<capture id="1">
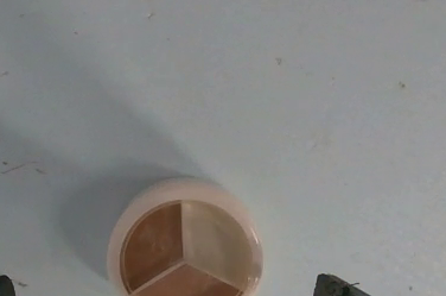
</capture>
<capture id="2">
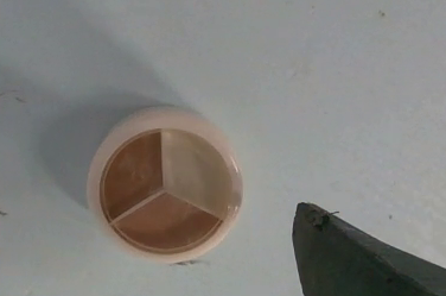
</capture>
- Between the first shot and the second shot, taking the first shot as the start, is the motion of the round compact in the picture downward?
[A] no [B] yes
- A
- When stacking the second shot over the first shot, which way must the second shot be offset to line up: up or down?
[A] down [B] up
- A
